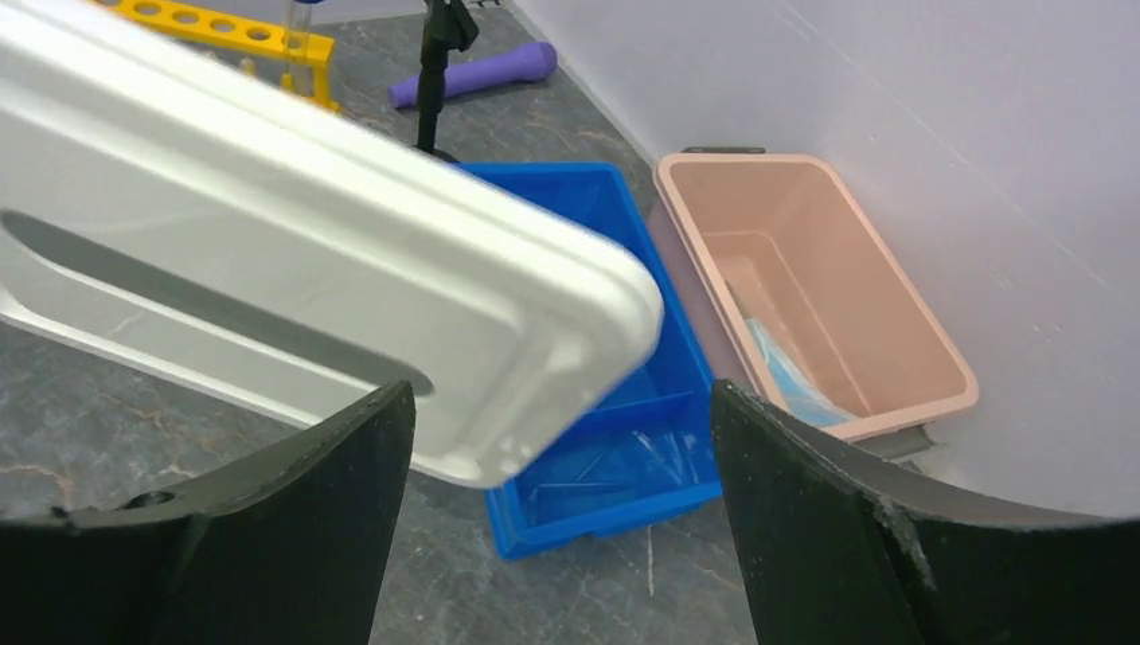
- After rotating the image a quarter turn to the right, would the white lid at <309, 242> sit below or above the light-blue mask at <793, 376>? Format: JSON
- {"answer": "above"}
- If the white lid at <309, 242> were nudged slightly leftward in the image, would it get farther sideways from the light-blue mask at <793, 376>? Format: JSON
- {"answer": "yes"}
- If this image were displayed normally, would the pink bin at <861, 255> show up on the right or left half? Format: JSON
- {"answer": "right"}
